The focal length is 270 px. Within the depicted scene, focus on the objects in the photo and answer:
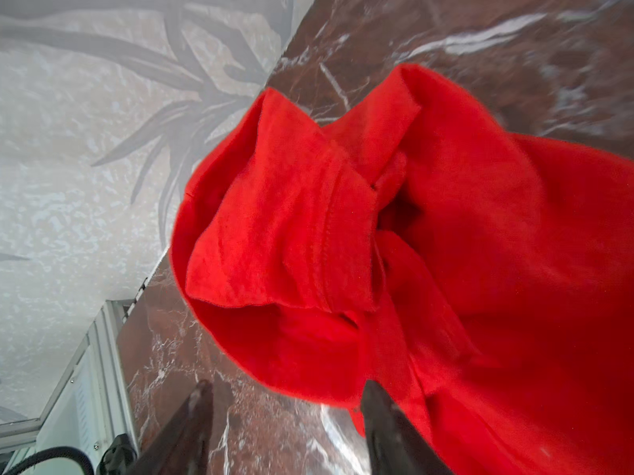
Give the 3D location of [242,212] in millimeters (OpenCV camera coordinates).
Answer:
(-41, -12, 140)

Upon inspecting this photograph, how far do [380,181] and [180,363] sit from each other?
29.9 centimetres

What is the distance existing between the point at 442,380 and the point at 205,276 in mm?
134

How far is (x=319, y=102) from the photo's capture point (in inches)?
11.72

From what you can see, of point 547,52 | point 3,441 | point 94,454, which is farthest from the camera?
point 3,441

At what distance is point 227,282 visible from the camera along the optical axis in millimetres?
135

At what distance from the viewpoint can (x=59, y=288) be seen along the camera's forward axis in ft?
1.244

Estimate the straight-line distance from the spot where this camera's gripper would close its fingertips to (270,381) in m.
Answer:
0.070

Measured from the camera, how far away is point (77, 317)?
42.0 centimetres

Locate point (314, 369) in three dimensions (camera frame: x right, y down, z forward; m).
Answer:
(-0.002, 0.072, 0.157)

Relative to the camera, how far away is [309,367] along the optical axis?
0.158 m

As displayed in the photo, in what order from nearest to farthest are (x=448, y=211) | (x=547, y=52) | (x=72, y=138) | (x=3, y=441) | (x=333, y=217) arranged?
(x=333, y=217), (x=448, y=211), (x=547, y=52), (x=72, y=138), (x=3, y=441)

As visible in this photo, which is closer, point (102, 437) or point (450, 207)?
point (450, 207)

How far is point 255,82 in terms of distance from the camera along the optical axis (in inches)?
16.97

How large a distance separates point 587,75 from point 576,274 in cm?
13.4

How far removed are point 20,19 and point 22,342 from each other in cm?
43.7

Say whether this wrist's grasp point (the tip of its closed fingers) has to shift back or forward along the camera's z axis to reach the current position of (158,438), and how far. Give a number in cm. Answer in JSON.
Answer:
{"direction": "back", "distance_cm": 3.0}

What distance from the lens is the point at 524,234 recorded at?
0.461 feet

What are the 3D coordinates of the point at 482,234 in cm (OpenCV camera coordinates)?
(8.2, -0.2, 14.6)

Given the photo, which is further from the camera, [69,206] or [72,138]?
[69,206]

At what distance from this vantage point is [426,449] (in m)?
0.066

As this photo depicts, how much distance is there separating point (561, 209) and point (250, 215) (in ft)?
0.501

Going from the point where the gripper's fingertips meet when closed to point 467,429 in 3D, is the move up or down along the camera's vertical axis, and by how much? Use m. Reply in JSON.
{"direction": "down", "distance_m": 0.047}

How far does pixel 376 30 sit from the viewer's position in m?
0.282

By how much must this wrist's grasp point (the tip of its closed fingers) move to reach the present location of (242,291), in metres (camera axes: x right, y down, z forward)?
(-0.026, -0.025, 0.043)

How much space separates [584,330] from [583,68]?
0.511 ft

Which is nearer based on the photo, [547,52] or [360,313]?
[360,313]
